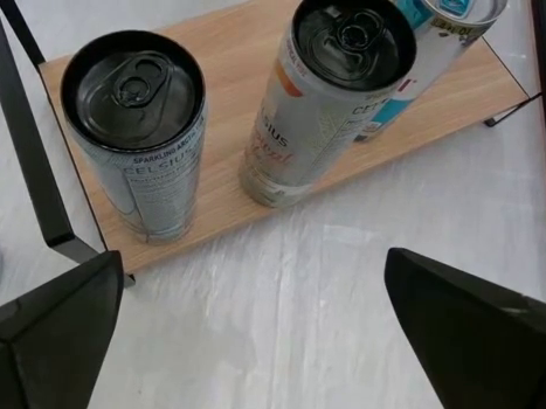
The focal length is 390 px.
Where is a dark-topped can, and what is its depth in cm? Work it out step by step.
Position in the image: (132, 83)
Endpoints: (92, 163), (204, 101)
Size in pixels = √((204 − 92)² + (163 − 101)²) = 128 px
Physical size ≈ 5.0 cm
Distance from the camera = focal length × physical size ÷ size in pixels = 390 × 5.0 ÷ 128 = 15.2 cm
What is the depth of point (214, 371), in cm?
29.9
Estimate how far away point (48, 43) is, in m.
0.38
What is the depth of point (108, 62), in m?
0.15
